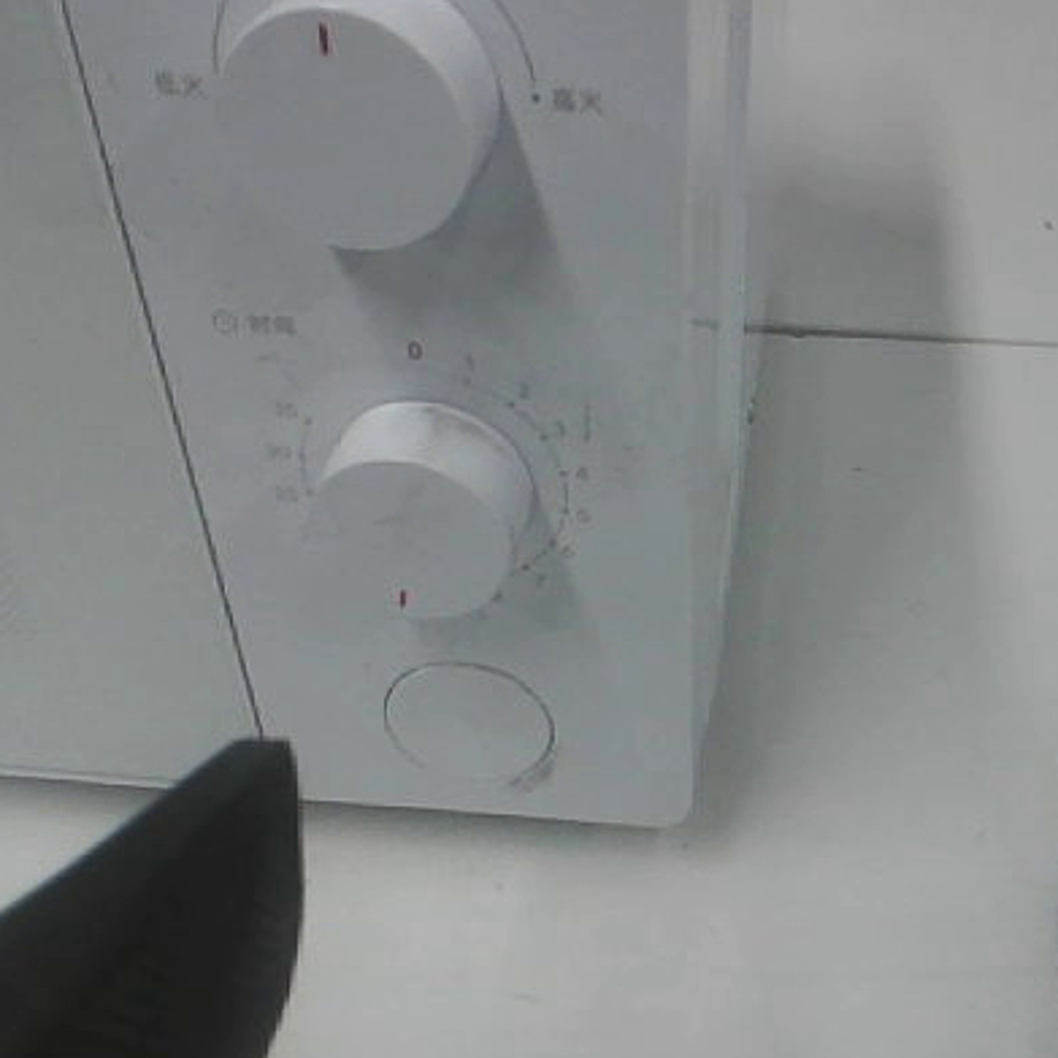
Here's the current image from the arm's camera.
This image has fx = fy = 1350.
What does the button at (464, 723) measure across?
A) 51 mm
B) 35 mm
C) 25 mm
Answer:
B)
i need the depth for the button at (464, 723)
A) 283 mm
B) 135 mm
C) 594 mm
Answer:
A)
